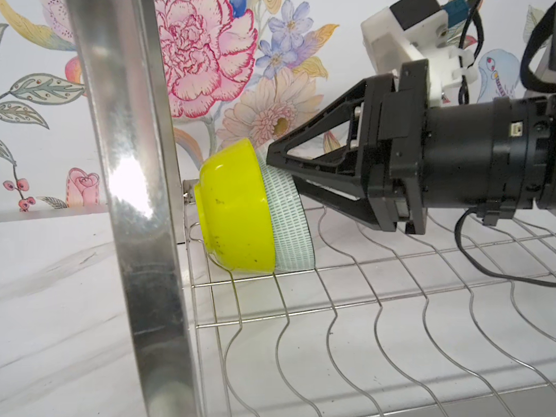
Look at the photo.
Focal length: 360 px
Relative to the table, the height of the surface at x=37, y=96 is 12.5 cm.
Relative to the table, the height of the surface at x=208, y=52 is 15.4 cm.
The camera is 26.8 cm above the table.
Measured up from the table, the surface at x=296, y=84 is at 11.3 cm.
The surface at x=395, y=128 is 18.2 cm above the table.
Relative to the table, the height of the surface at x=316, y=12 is 18.4 cm.
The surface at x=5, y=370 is 0.0 cm above the table.
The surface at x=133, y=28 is 24.6 cm above the table.
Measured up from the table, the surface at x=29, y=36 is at 18.3 cm.
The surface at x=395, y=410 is 0.0 cm above the table.
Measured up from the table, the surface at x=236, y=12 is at 19.0 cm.
